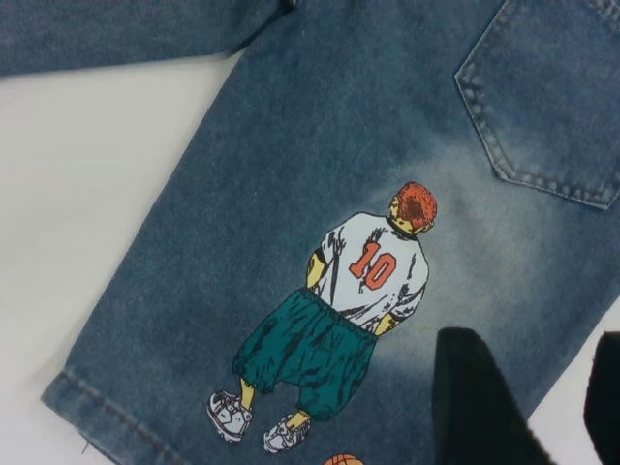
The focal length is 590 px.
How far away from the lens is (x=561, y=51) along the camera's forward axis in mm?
351

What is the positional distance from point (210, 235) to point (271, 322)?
55mm

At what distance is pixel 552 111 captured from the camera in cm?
34.8

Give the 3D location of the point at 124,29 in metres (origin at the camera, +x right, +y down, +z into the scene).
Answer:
(-0.103, -0.113, 0.322)

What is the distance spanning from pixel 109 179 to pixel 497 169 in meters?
0.213

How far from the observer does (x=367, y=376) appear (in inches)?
12.29

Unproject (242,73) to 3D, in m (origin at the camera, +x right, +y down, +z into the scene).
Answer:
(-0.040, -0.091, 0.327)

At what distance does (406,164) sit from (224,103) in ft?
0.347

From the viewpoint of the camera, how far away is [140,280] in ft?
1.002

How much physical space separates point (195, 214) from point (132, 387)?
92 mm

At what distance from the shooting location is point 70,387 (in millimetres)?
290

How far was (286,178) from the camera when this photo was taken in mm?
320

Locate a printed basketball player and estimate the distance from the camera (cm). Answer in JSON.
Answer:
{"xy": [363, 291], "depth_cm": 31.7}

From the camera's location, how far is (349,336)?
0.313 meters

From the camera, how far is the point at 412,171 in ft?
1.091
